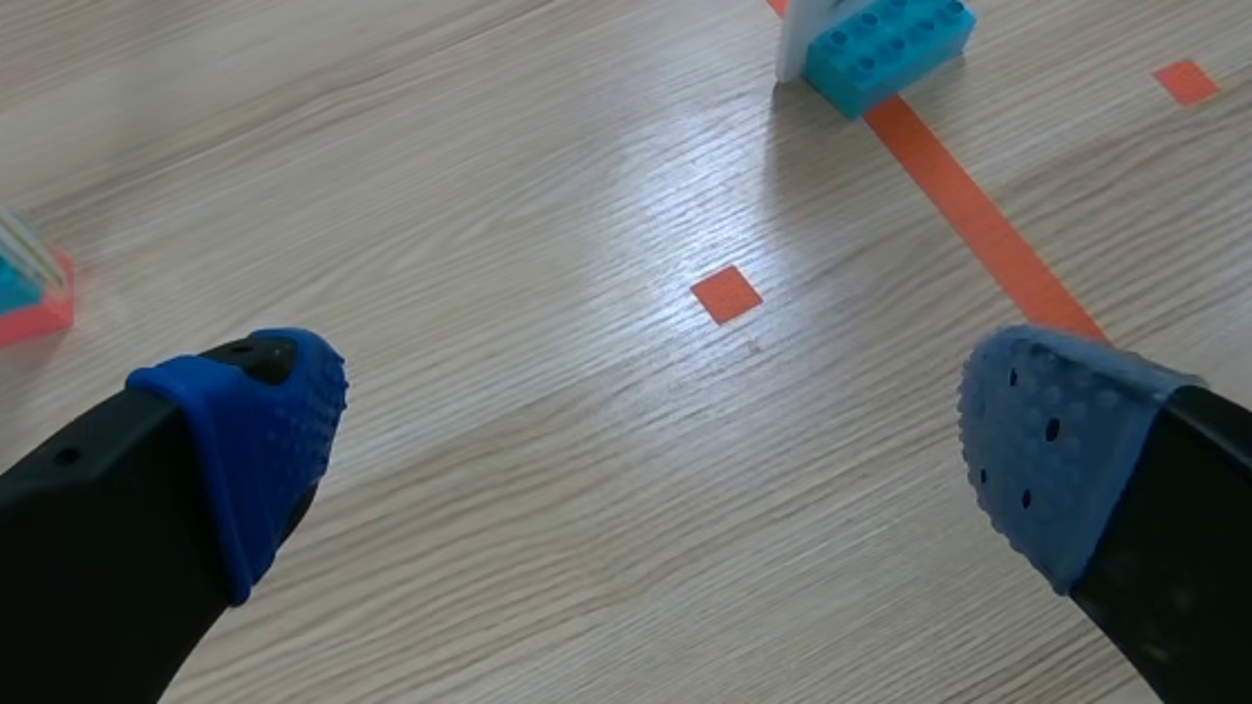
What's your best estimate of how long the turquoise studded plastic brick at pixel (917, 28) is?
Approx. 67 mm.
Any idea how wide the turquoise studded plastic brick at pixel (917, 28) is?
Approx. 37 mm.
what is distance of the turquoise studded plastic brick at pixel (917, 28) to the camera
Approx. 355 mm.
